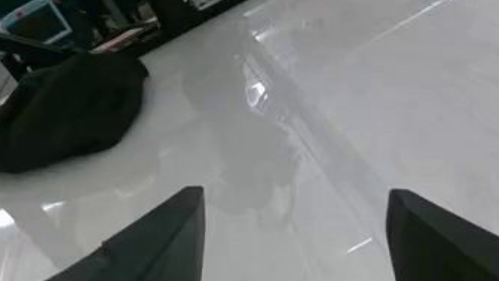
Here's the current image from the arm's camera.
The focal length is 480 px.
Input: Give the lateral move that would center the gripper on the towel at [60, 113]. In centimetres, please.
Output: Left by 21.0 centimetres.
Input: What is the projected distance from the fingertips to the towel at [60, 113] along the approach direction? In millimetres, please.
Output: 364 millimetres.
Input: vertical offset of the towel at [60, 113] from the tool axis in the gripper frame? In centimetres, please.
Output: Down by 10.8 centimetres.
